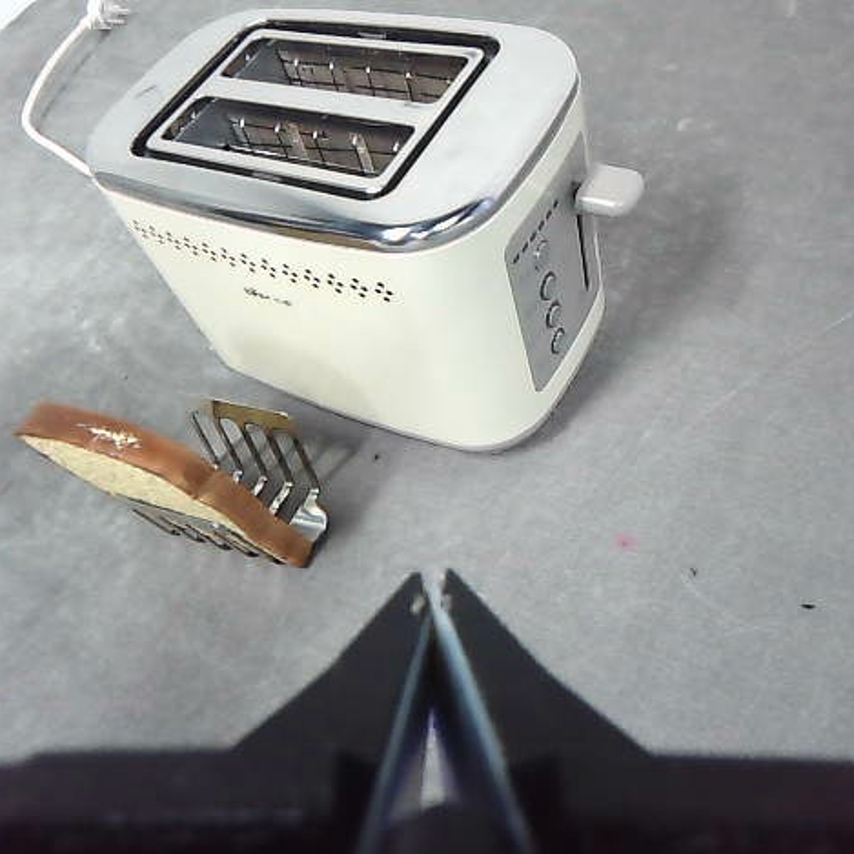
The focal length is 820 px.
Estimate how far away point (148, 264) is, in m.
0.663
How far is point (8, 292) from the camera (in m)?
0.687
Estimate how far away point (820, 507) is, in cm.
41.6
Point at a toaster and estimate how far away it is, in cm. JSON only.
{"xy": [381, 292], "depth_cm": 36.8}
